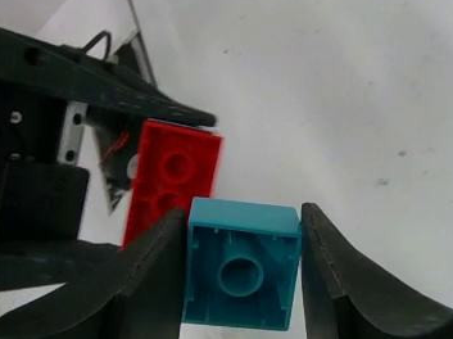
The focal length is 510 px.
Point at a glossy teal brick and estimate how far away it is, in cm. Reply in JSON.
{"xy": [244, 244], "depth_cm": 13.7}
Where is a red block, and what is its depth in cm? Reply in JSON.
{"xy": [176, 154], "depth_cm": 20.4}
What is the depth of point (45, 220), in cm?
25.6
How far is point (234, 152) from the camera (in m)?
0.504
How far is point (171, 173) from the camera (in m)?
0.205
